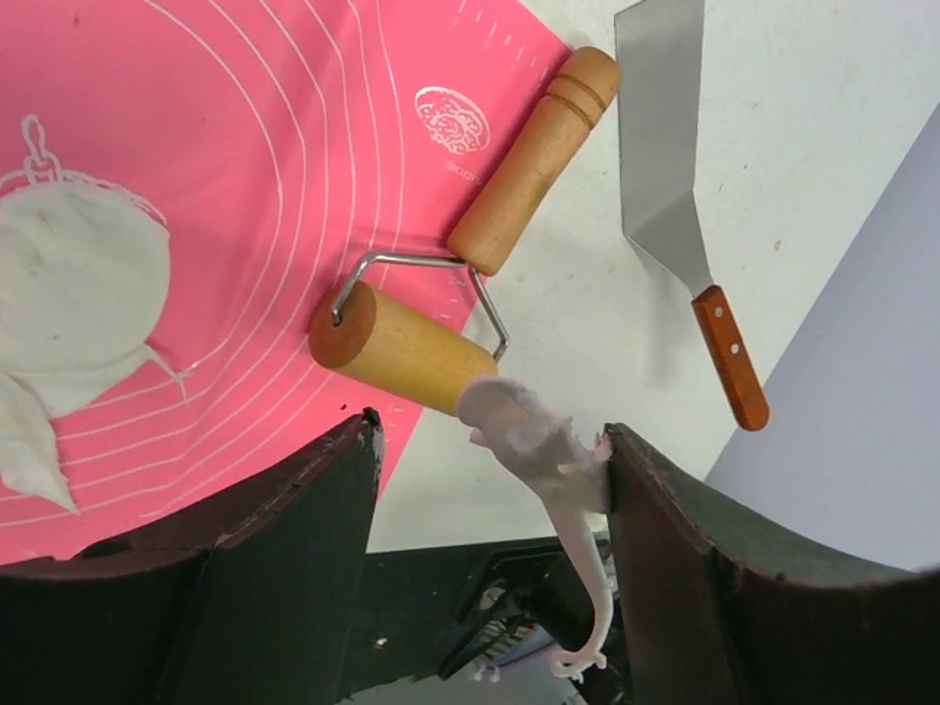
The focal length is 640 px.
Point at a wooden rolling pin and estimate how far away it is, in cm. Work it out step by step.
Location: (580, 91)
Opposite edges: (467, 261), (606, 54)
Span in pixels = √((606 - 467)² + (261 - 54)²) = 249 px
Actual span ≈ 11.5 cm
Distance from the camera = focal length × actual span / span in pixels = 640 × 11.5 / 249 = 29.6 cm
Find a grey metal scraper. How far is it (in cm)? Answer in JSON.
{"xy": [671, 81], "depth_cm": 36.7}
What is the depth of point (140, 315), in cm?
22.7
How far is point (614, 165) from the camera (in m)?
0.370
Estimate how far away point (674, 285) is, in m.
0.486
